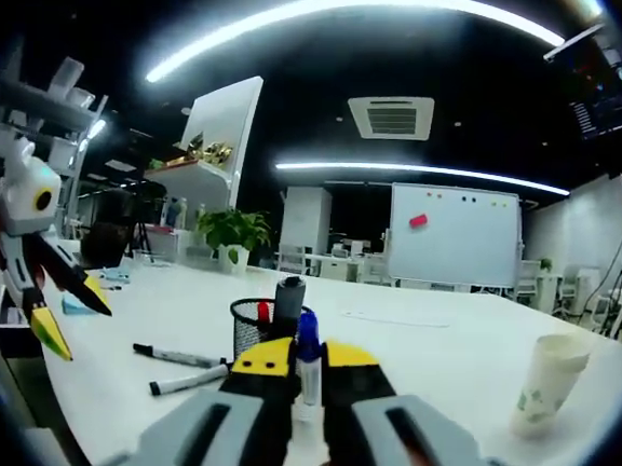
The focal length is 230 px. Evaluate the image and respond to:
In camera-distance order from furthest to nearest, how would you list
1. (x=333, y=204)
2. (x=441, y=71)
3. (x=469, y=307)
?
(x=333, y=204) > (x=441, y=71) > (x=469, y=307)

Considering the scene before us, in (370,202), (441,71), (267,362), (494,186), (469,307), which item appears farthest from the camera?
(370,202)

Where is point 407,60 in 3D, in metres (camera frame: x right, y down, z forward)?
(0.933, -1.662, 1.575)

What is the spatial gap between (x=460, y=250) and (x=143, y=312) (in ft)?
4.768

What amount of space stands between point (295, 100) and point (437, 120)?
1900 millimetres

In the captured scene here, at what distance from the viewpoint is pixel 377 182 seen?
5.515 metres

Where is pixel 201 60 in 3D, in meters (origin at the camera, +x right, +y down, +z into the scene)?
(-1.261, -1.974, 1.816)

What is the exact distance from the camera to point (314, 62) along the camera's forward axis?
1852 millimetres

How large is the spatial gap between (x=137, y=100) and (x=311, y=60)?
2789 millimetres

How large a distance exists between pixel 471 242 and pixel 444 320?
0.875 meters

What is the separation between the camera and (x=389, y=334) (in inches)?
16.39

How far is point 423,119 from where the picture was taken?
2.184 meters

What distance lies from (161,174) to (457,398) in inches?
65.11

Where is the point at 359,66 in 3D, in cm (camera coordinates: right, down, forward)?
(48.8, -169.6, 181.7)

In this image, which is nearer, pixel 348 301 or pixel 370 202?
pixel 348 301

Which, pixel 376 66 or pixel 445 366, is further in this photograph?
pixel 376 66

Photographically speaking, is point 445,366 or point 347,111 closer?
point 445,366

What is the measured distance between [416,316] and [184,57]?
8.935 ft

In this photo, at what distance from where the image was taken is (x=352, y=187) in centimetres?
617.6

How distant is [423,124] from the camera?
2291 mm

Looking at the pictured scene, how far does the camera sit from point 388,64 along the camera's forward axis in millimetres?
1696

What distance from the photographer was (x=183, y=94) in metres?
2.373

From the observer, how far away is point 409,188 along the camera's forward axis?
130.7 cm
